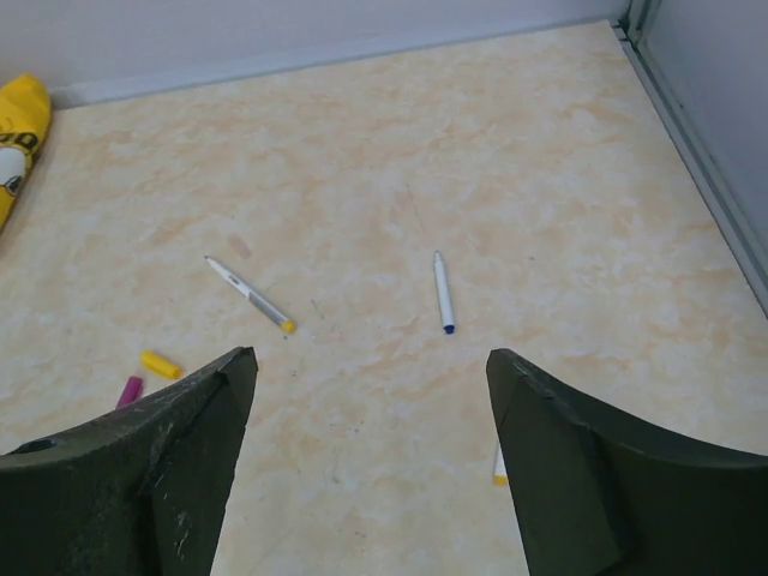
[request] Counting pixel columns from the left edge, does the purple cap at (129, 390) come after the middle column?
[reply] no
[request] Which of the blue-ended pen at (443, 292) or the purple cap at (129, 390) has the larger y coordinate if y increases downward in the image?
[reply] the purple cap
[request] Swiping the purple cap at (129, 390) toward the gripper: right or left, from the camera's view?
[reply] right
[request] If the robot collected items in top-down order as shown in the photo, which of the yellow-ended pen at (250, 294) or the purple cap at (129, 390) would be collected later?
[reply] the purple cap
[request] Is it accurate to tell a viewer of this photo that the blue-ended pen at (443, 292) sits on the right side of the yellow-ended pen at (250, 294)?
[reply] yes
